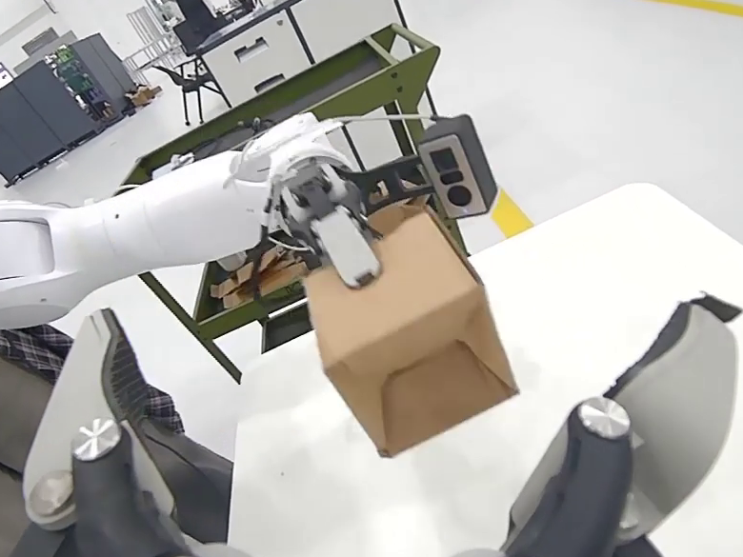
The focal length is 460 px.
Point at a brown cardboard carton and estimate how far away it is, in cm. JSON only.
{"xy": [410, 348], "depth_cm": 20.8}
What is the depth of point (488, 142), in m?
1.693
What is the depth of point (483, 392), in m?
0.229
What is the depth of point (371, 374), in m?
0.214
